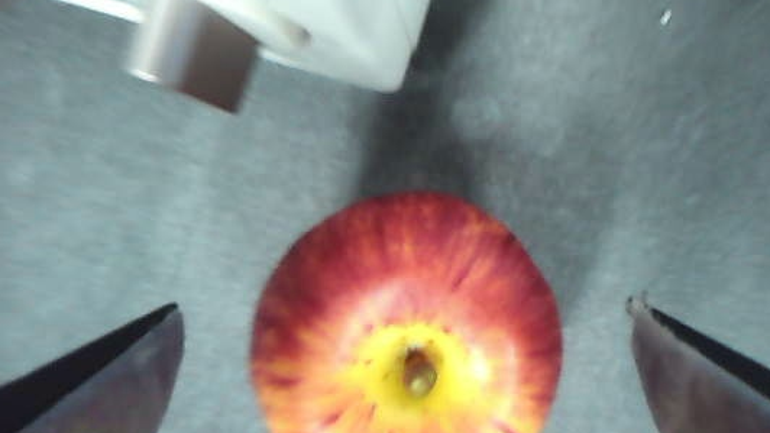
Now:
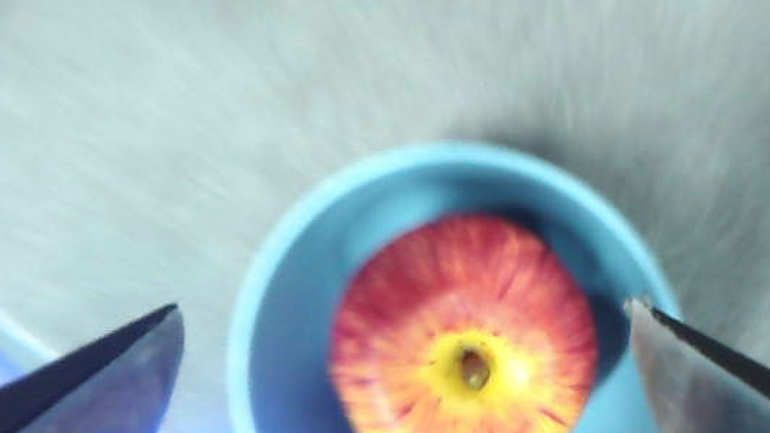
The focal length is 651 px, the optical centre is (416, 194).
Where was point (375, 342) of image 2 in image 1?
moved
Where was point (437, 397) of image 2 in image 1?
moved
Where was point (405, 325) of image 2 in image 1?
moved
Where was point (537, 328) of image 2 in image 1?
moved
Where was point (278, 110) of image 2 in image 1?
out of view
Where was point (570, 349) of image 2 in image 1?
moved
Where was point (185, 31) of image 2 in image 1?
out of view
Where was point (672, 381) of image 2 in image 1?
on the gripper
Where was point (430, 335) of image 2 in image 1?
moved
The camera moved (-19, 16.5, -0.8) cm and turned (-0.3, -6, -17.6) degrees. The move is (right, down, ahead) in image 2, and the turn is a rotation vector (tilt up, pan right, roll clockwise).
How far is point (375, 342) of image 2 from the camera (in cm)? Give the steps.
Same point in image 1: it moved, so can't triangulate
Depth ≈ 16.6 cm
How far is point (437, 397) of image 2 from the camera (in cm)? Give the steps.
Same point in image 1: it moved, so can't triangulate
Depth ≈ 16.5 cm
